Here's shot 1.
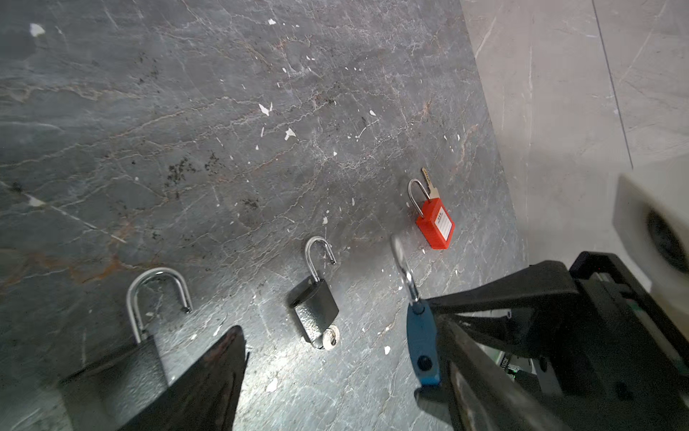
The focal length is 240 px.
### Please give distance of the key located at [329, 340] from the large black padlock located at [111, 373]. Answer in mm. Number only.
122

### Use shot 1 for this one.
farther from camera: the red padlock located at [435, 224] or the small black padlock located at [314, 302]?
red padlock

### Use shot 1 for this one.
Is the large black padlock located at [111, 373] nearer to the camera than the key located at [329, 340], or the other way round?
large black padlock

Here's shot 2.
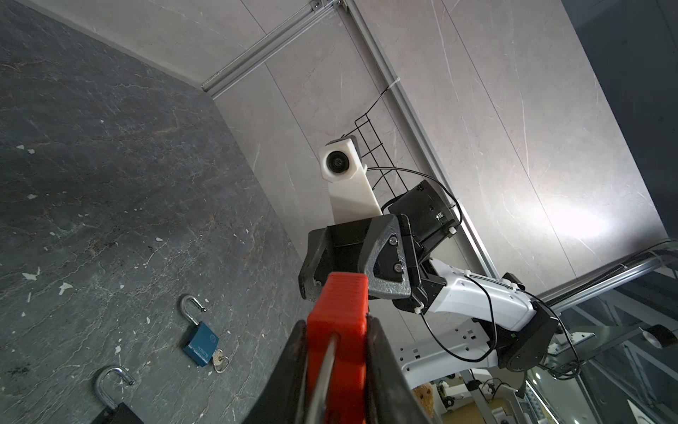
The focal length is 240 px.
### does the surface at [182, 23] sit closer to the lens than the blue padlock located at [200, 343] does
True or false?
False

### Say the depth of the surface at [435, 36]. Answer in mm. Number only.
659

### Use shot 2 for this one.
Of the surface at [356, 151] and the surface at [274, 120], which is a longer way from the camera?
surface at [274, 120]

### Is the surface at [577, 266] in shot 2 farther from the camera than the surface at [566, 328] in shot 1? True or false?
True

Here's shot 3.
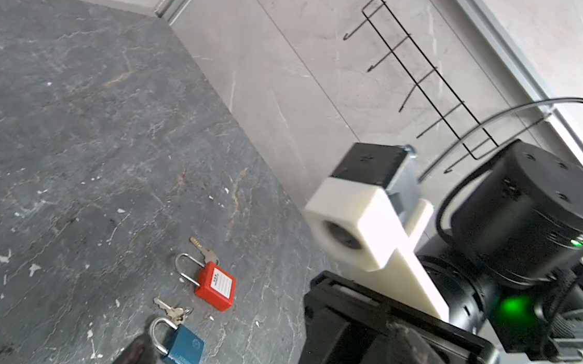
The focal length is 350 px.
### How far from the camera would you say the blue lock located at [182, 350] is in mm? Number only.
362

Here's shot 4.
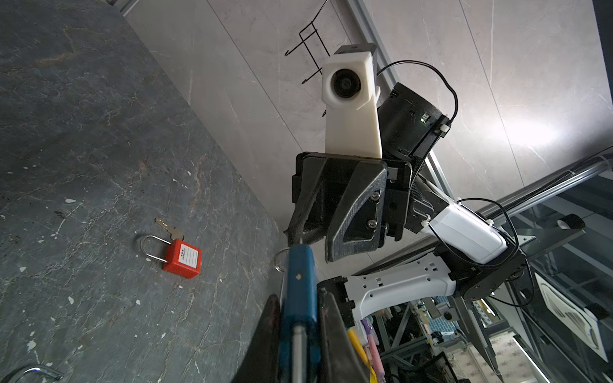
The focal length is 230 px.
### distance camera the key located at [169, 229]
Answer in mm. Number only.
345

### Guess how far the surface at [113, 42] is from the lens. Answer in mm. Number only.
432

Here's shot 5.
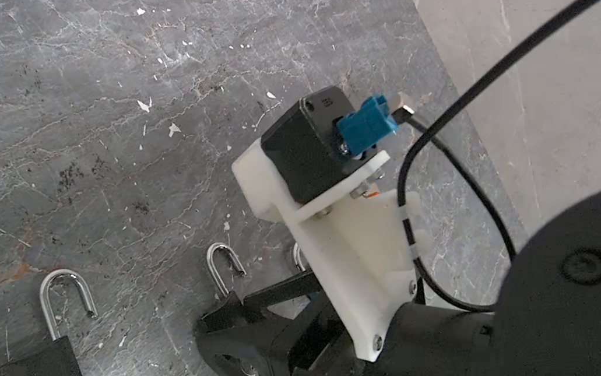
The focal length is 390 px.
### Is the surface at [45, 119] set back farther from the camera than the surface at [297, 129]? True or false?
True

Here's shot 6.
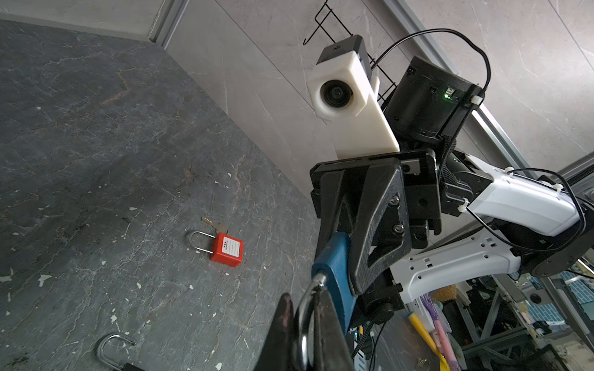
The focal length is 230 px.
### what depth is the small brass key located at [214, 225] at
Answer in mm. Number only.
411

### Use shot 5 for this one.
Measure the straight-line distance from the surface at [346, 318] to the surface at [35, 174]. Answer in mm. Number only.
171

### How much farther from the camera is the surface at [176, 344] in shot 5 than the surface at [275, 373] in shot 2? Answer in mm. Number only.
144

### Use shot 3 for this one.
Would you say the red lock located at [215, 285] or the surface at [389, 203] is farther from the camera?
red lock located at [215, 285]

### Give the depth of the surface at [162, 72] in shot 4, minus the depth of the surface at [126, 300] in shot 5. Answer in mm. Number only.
341

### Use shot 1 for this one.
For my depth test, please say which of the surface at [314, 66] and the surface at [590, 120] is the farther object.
surface at [590, 120]

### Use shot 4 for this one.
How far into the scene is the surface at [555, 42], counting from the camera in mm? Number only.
558

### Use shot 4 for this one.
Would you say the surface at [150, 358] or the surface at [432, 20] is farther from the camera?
surface at [432, 20]

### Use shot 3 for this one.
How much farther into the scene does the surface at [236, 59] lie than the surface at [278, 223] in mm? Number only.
113

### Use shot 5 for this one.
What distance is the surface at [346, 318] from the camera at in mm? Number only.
152

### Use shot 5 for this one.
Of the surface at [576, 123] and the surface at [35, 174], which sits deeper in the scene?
surface at [576, 123]

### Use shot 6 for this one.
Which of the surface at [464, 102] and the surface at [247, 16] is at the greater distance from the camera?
surface at [247, 16]

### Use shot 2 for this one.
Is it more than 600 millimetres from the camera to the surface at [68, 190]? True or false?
False

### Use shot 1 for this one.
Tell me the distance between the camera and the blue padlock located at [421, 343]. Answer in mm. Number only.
119

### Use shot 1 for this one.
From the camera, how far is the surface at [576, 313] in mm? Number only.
117

